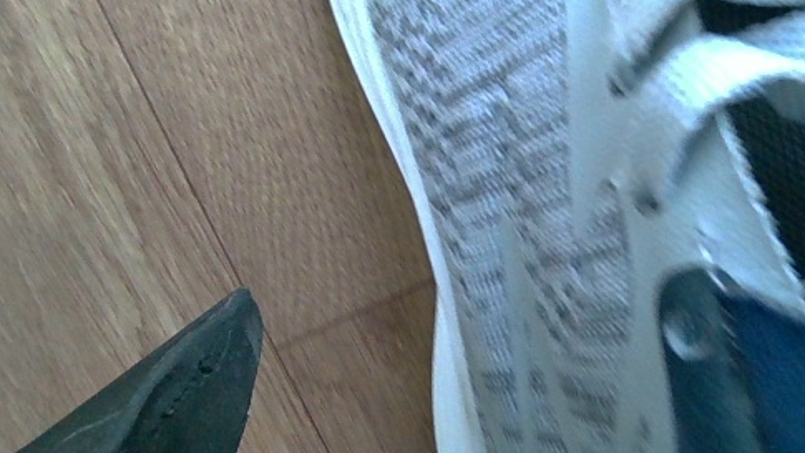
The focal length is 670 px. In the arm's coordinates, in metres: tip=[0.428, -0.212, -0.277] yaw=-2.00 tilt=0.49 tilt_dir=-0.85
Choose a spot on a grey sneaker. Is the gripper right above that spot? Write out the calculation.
Grey sneaker: at (482, 148)
Where the gripper would land: (522, 312)
Error right in the image ≈ -0.007 m
Error up in the image ≈ 0.024 m
Image right, in the arm's axes = (cos(yaw), sin(yaw)) = (cos(-2.00), sin(-2.00)) = (-0.416, -0.909)
Image up, in the arm's axes = (-sin(yaw), cos(yaw)) = (0.909, -0.416)
Move = error right × image right + error up × image up = -0.007 × (-0.416, -0.909) + 0.024 × (0.909, -0.416) = (0.025, -0.004) m
Target = tip + move = (0.428, -0.212) + (0.025, -0.004) = (0.453, -0.216) m
Distance to move = √(0.025² + (-0.004)²) = 0.025 m
Lined up (within 0.02 m)? 0.025 ≥ 0.02, so no
